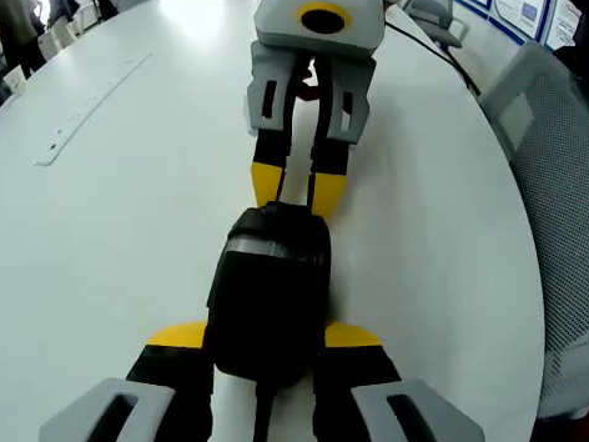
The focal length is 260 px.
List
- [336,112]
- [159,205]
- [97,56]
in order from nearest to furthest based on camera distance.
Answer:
[336,112] → [159,205] → [97,56]

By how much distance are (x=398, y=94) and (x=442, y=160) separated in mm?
122

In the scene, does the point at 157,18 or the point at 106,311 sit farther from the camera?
the point at 157,18

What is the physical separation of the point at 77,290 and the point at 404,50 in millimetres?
602

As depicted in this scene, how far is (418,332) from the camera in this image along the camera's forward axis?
0.550ft

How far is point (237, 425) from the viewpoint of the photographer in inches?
5.00

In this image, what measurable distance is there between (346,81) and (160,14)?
84.6cm

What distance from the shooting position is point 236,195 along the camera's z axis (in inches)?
8.61

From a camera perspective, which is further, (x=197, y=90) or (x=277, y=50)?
(x=197, y=90)

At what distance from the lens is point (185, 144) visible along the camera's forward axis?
0.814 feet

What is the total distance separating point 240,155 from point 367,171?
12.1cm

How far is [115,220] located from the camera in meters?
0.20

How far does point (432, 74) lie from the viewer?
1.146ft

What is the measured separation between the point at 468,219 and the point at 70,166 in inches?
17.71

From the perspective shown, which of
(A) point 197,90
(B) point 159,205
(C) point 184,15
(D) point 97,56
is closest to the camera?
(B) point 159,205

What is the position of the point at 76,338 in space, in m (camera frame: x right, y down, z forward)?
(-0.174, 0.103, 0.144)

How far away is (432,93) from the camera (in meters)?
0.32

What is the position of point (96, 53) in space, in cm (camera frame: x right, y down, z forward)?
(-51.9, -43.9, 44.0)

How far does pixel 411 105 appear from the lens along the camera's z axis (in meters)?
0.30

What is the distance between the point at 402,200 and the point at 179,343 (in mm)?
206

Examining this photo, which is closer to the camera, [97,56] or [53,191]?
[53,191]

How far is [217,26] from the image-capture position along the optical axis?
0.45m

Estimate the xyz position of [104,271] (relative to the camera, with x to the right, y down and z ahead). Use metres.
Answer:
(-0.158, 0.046, 0.177)
